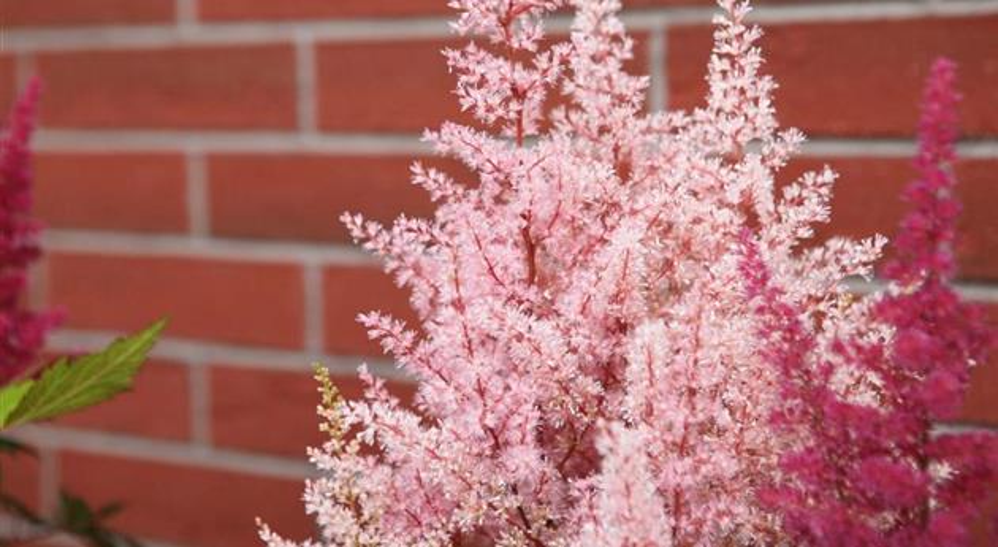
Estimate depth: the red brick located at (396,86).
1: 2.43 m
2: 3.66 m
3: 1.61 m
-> 3: 1.61 m
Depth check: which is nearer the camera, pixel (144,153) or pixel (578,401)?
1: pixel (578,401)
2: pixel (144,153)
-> 1: pixel (578,401)
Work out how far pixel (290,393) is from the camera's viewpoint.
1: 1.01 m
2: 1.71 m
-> 2: 1.71 m
